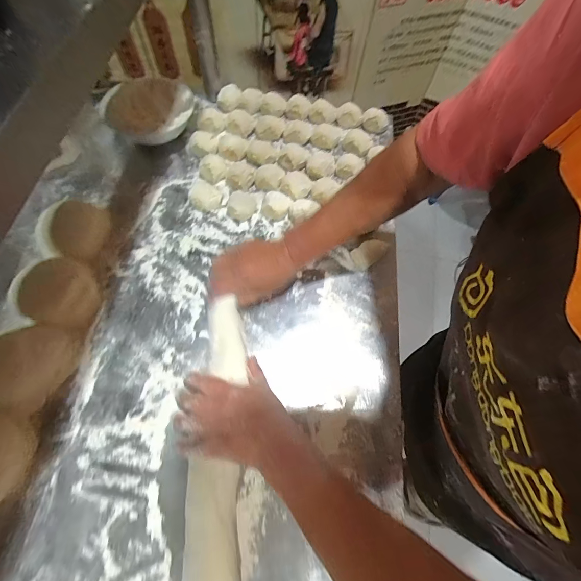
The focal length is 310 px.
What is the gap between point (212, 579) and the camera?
31.0 centimetres

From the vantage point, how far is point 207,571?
311 millimetres

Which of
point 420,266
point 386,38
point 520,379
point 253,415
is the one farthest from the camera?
point 420,266

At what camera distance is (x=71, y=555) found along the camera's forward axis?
13.38 inches

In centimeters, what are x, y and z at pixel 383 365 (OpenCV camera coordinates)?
(13.6, 11.0, 46.0)

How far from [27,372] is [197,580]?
31.0 centimetres

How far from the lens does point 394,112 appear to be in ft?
4.47

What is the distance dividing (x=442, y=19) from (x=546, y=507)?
4.365 feet

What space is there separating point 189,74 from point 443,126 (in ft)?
3.39

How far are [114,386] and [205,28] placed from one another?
45.83 inches

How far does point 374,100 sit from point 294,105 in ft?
2.77

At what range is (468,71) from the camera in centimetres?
115.3

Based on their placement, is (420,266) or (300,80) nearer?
(300,80)

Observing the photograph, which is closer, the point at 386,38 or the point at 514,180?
the point at 514,180

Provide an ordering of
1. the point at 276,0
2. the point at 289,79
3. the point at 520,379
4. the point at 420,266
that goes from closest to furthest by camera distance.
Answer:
the point at 520,379 → the point at 276,0 → the point at 289,79 → the point at 420,266

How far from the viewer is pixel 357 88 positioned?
1200 millimetres

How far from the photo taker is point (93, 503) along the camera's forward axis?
0.36 meters

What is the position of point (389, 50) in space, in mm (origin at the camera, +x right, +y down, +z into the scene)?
(336, -814, 1070)

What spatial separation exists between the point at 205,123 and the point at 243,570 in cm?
67.1

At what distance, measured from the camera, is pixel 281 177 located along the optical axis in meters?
0.55

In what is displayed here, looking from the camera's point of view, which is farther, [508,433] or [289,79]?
[289,79]

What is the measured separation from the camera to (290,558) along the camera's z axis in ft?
1.17

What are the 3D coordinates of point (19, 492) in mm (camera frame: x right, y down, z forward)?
(-310, 232, 360)
